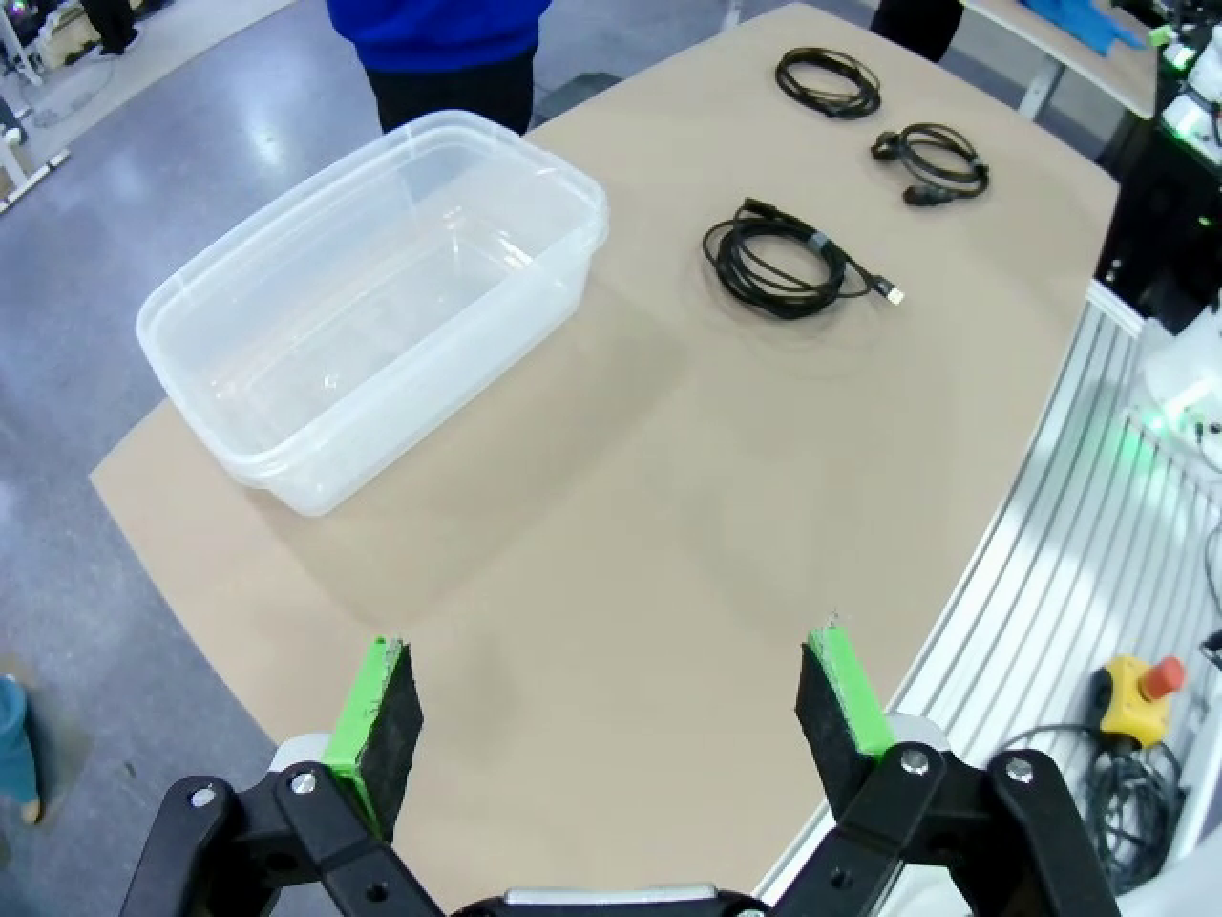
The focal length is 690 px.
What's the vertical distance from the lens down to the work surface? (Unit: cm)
45.0 centimeters
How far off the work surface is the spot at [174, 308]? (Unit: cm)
9.8 centimeters
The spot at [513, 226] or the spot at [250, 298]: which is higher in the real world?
The spot at [250, 298]
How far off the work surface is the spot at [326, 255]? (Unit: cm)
4.4 centimeters
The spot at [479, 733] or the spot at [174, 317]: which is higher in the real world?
The spot at [174, 317]
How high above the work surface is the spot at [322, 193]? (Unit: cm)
10.2 centimeters
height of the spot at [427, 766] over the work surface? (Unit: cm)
0.0 centimeters
